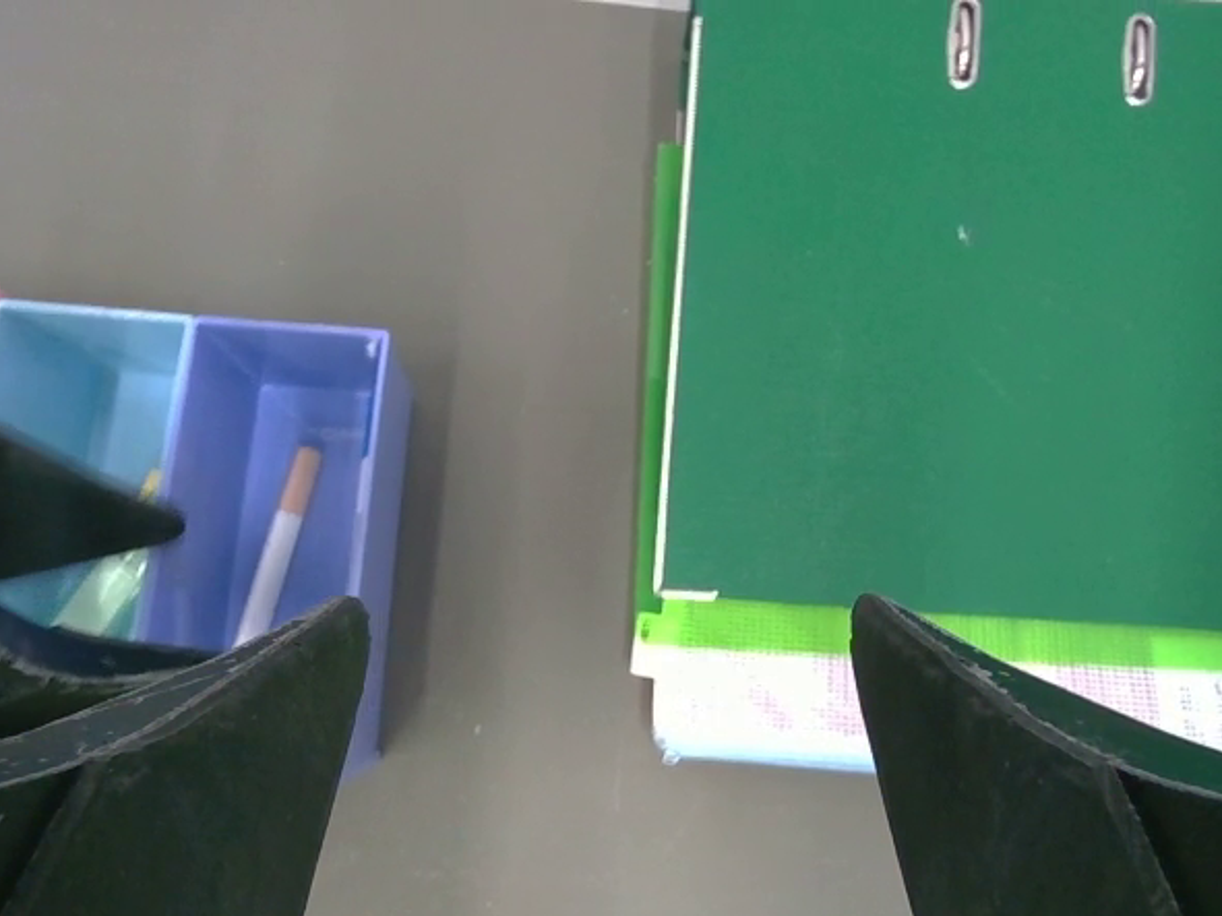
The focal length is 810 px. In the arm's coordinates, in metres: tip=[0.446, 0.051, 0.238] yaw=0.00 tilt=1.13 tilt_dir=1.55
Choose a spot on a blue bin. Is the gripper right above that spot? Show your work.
Blue bin: at (79, 381)
Going straight down, the gripper lands at: (590, 673)
Gap right in the picture ≈ -0.225 m
Gap up in the picture ≈ 0.122 m
Picture right, in the arm's axes = (cos(yaw), sin(yaw)) = (cos(0.00), sin(0.00)) = (1.000, 0.000)
Picture up, in the arm's axes = (-sin(yaw), cos(yaw)) = (0.000, 1.000)
Move = gap right · picture right + gap up · picture up = -0.225 · (1.000, 0.000) + 0.122 · (0.000, 1.000) = (-0.225, 0.122) m
Target = tip + move = (0.446, 0.051) + (-0.225, 0.122) = (0.221, 0.173) m
Length of the move = √((-0.225)² + 0.122²) = 0.256 m
Lined up (within 0.02 m)? 0.256 ≥ 0.02, so no
